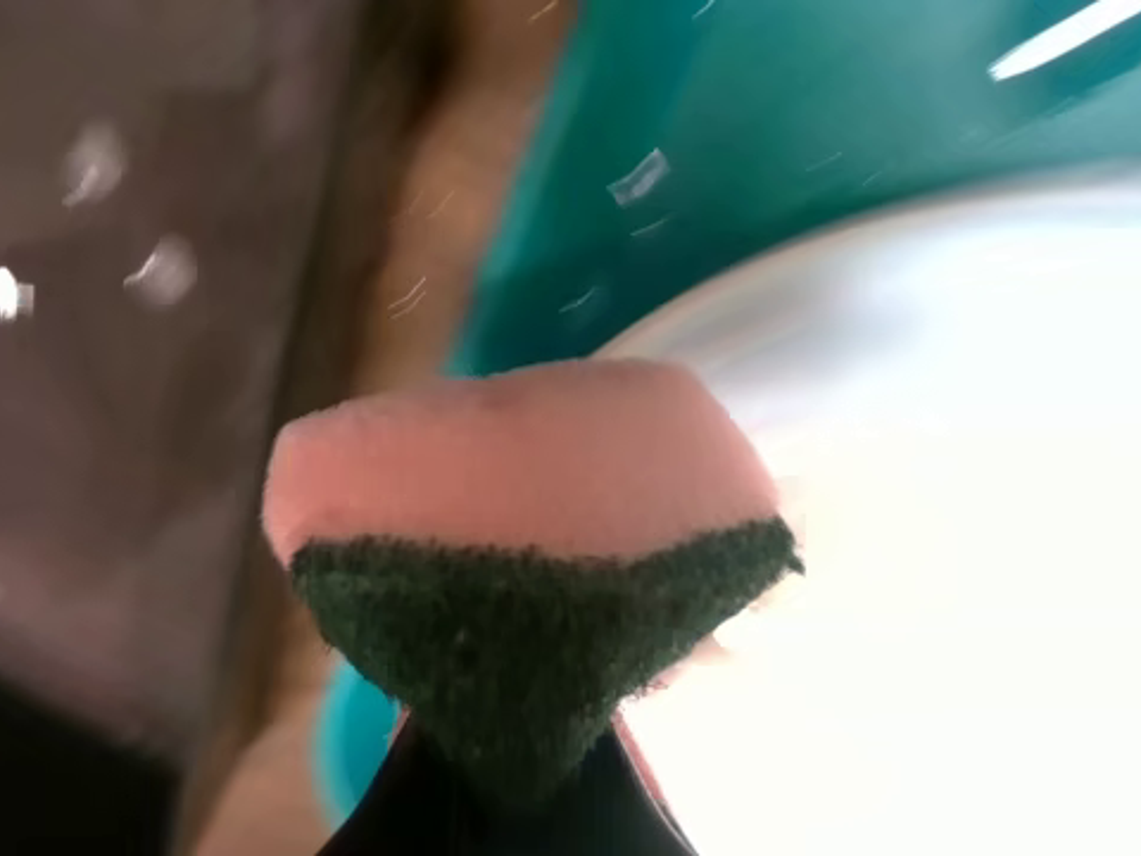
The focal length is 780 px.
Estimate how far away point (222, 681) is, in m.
0.18
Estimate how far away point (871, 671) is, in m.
0.13
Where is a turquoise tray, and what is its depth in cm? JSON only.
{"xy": [752, 117], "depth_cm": 10.8}
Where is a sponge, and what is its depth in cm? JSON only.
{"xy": [526, 526], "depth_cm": 6.6}
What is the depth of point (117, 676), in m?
0.19
